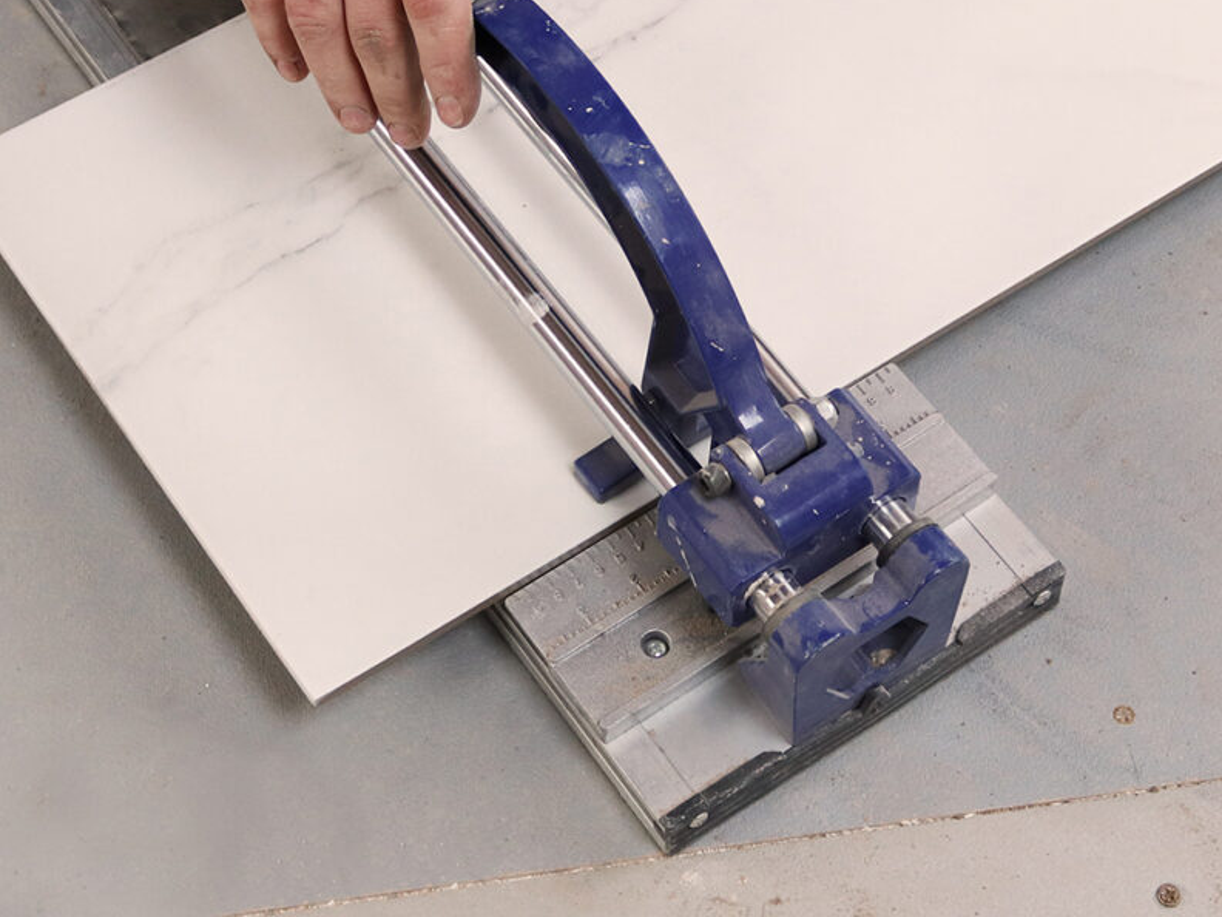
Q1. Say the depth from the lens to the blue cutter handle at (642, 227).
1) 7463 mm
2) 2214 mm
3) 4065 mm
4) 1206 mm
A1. 4)

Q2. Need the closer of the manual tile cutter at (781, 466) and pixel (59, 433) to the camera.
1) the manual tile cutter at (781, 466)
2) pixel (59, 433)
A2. 1)

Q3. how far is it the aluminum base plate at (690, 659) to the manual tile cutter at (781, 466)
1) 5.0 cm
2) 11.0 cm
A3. 2)

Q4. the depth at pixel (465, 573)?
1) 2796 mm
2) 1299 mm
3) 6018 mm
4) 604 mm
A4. 2)

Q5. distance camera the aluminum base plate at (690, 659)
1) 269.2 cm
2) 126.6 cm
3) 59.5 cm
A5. 2)

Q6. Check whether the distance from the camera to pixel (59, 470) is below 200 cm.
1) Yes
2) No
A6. 1)

